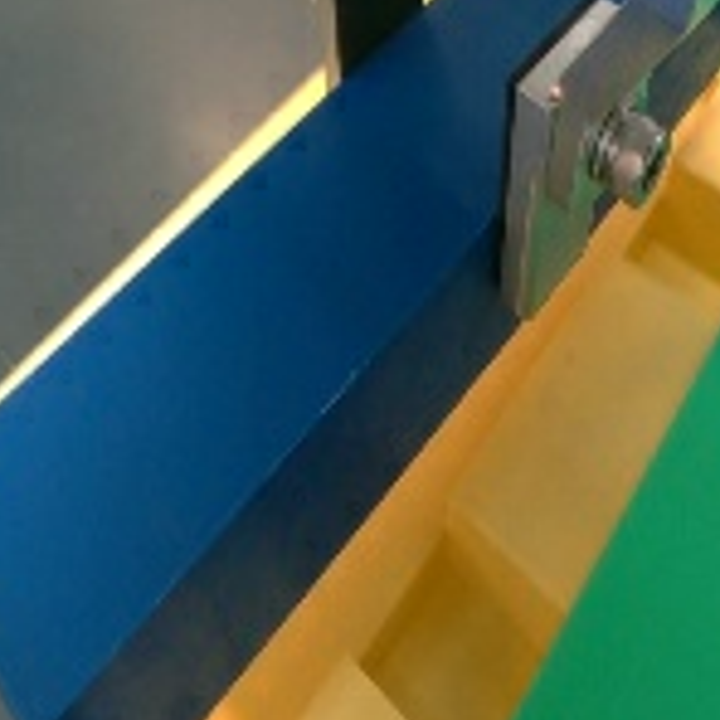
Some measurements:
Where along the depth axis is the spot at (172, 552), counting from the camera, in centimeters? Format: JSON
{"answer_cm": 11.2}

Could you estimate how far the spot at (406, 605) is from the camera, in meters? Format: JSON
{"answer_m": 0.172}

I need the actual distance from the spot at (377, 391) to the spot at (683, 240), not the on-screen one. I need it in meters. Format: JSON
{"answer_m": 0.130}

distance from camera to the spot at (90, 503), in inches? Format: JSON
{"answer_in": 4.6}

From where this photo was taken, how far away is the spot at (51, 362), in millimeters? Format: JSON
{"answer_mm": 128}

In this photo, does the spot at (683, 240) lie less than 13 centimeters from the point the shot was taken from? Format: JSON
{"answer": false}

